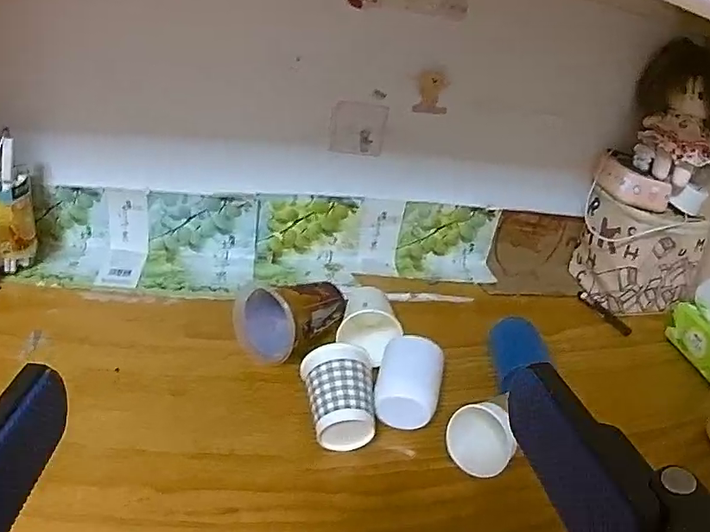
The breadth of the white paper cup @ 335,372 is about 0.058 meters.
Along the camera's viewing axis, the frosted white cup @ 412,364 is 0.497 meters out.
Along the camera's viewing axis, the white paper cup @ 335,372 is 0.471 meters out.
